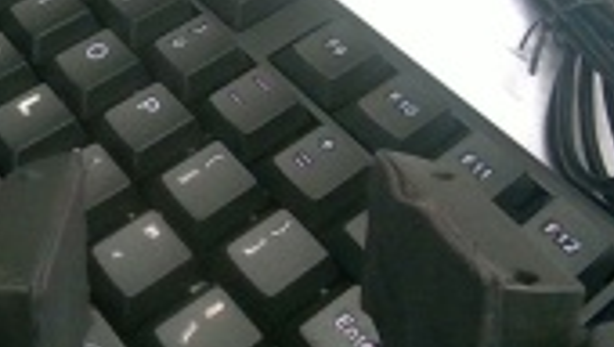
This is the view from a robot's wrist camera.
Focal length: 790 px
- Quick check: how far is the surface at (70, 290) from the surface at (30, 287)?
- 1.3 centimeters.
- Which is farther away in this picture, the surface at (113, 117) or the surface at (30, 287)?
- The surface at (113, 117).
- How far apart, point to point, are the surface at (467, 139) and the surface at (113, 117)?
- 6.8 centimeters.
- Let me know the depth of the surface at (467, 139).
- 15.8 centimeters.
- camera to the surface at (294, 280) distance pls
- 13.5 centimeters.
